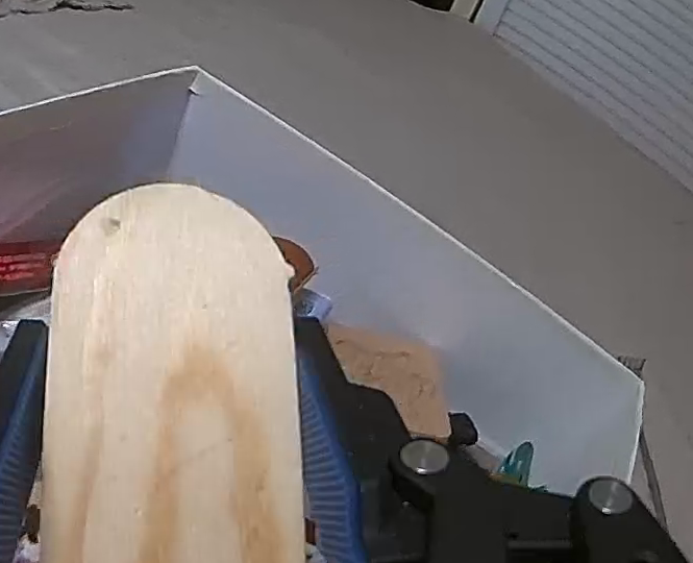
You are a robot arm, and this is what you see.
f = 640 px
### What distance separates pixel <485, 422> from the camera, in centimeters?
I'd say 34.6 cm.

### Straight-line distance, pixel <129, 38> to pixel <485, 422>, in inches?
roughly 19.7 in

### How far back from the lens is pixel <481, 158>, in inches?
I'd say 27.2 in.

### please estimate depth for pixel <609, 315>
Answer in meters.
It's 0.569 m away.

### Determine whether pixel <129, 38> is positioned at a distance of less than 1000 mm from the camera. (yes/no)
yes

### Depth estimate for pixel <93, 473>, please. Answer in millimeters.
It's roughly 89 mm from the lens.

